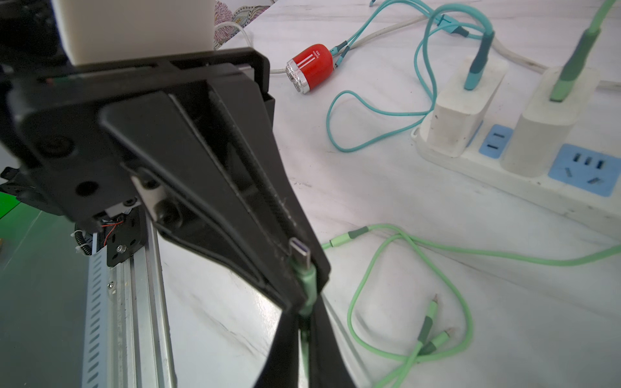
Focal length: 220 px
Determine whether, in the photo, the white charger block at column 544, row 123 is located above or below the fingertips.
above
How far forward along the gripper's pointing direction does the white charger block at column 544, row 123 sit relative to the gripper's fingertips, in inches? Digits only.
3.1
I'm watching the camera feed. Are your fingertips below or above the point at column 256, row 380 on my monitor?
above
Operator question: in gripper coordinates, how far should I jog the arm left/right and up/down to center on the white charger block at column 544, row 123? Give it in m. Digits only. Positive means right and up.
+0.153, +0.059
